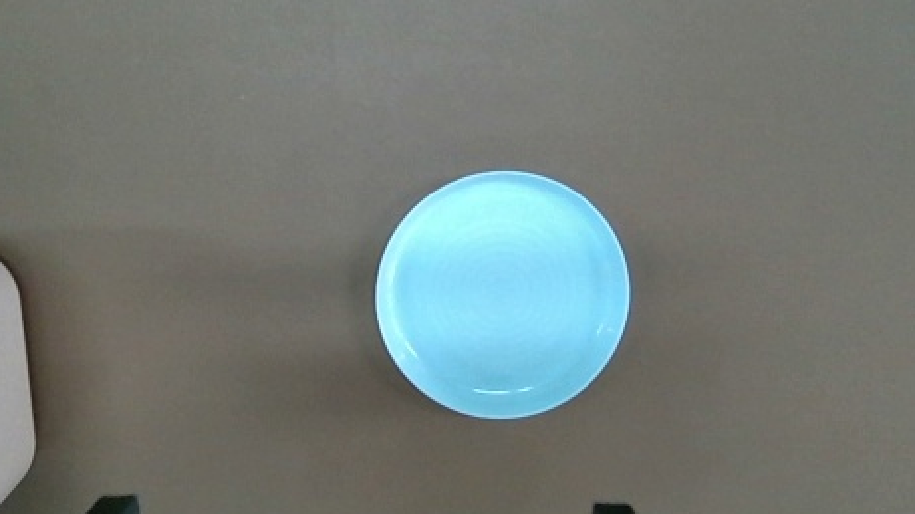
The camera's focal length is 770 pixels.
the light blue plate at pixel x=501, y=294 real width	18.5cm.
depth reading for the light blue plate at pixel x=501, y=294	57.3cm.
